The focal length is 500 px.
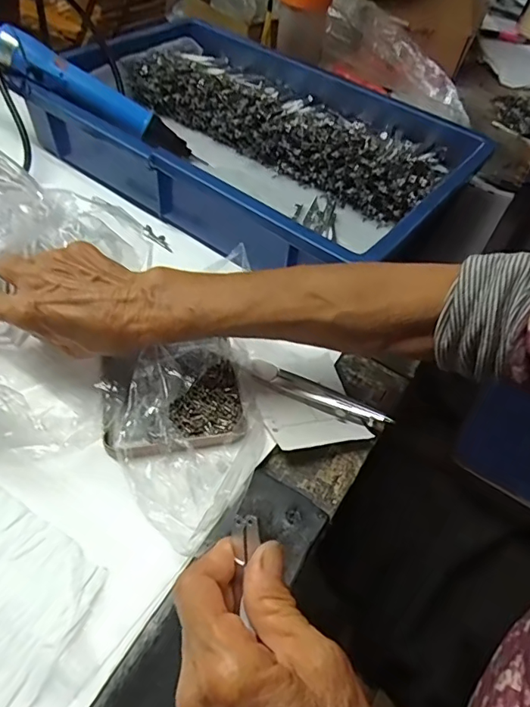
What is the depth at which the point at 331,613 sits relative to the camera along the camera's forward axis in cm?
42.4

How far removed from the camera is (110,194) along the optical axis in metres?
0.53

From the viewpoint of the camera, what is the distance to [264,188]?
55.2 centimetres

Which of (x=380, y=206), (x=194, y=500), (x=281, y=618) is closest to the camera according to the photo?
(x=281, y=618)

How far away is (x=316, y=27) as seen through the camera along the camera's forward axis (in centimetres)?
71.3

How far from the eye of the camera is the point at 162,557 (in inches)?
11.22

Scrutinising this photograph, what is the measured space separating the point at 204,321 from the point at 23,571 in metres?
0.17

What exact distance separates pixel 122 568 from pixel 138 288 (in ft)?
0.54

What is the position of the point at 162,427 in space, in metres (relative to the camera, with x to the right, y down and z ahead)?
(-0.068, 0.049, 0.334)

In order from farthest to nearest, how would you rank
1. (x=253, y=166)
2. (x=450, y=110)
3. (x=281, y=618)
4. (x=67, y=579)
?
(x=450, y=110)
(x=253, y=166)
(x=67, y=579)
(x=281, y=618)

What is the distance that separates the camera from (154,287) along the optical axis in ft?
1.03

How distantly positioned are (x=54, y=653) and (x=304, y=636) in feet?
0.45

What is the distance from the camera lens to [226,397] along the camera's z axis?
0.36 m

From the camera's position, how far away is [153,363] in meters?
0.34

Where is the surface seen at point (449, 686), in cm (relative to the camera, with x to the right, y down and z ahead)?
(11.9, 21.5, 32.5)

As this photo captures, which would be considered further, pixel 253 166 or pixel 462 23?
pixel 462 23

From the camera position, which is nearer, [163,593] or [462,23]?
[163,593]

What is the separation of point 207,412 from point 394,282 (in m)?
0.15

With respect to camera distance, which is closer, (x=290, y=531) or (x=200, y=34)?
(x=290, y=531)

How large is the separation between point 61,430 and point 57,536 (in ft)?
0.23

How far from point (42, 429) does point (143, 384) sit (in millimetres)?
69

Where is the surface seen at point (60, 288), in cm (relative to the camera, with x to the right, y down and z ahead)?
(-12.7, -4.0, 31.4)

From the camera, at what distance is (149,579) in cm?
27.7
